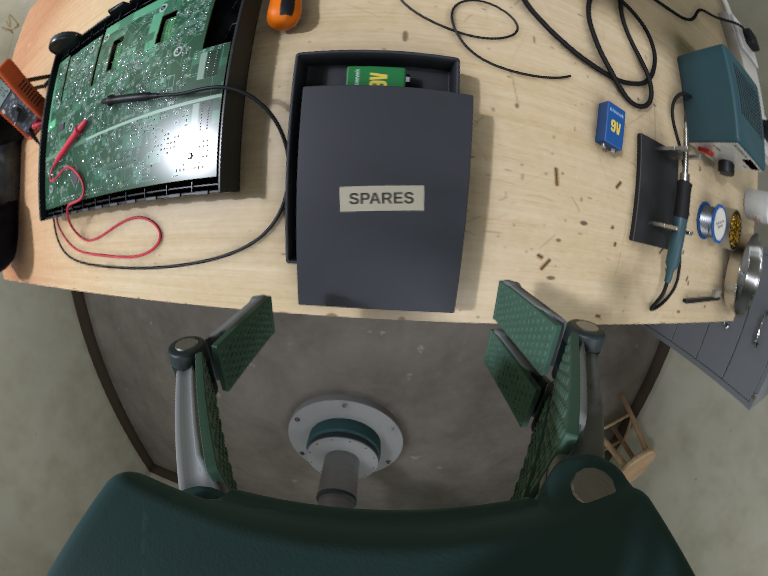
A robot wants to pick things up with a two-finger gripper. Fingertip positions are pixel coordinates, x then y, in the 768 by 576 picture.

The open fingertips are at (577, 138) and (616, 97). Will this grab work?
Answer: No

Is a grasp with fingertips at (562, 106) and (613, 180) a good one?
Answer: No

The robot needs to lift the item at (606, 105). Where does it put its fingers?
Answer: [[593, 89], [617, 167]]

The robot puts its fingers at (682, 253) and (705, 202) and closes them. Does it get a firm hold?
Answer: No

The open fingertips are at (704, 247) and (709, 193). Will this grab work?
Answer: Yes

